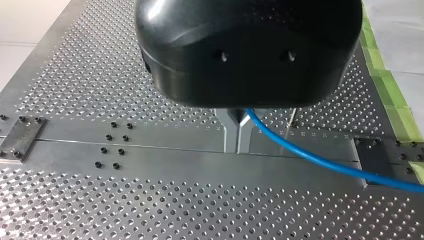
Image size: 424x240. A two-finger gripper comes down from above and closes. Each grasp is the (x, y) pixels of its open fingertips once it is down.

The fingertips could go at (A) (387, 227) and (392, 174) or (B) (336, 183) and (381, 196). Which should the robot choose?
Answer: A

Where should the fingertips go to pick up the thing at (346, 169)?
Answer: [[367, 207], [368, 183]]

